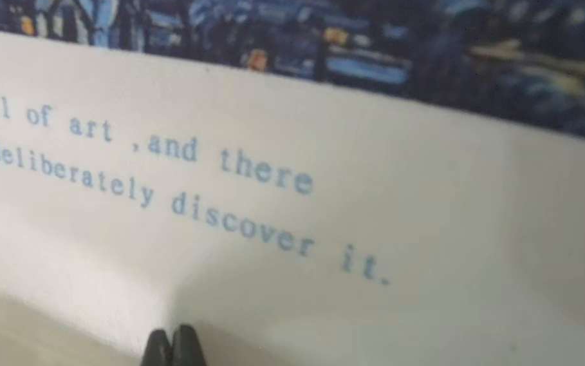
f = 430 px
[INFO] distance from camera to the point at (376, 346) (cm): 9.6
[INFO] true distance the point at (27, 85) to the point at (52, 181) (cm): 2.2
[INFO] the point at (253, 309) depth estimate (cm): 9.7
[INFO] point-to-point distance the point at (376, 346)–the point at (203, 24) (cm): 6.6
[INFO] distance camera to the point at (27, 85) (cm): 7.5
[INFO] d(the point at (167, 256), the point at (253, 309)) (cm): 2.1
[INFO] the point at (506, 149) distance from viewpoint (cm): 7.2
